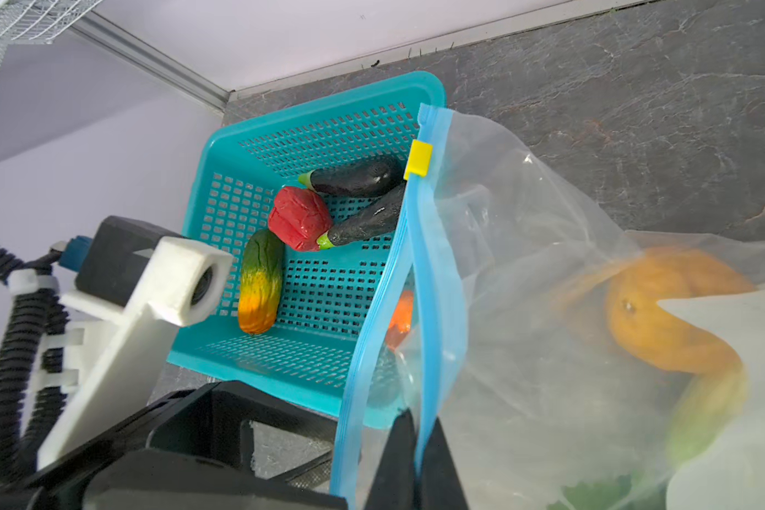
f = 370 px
Prompt: how big is the cucumber at <260, 289> lengthwise
(1) 124 mm
(2) 261 mm
(3) 548 mm
Response: (1) 124 mm

Prompt: Can you estimate how far the cucumber at <260, 289> is from the red pepper at <299, 218>?
(1) 101 mm
(2) 58 mm
(3) 301 mm
(4) 174 mm
Response: (1) 101 mm

Prompt: What does the cucumber at <260, 289> measure across?
(1) 97 mm
(2) 190 mm
(3) 50 mm
Response: (3) 50 mm

Prompt: How much distance separates the camera from the red pepper at <299, 218>?
(1) 239 mm
(2) 1410 mm
(3) 781 mm
(4) 432 mm
Response: (4) 432 mm

Prompt: Ignore everything else; how wide is the red pepper at <299, 218>?
(1) 70 mm
(2) 34 mm
Response: (1) 70 mm

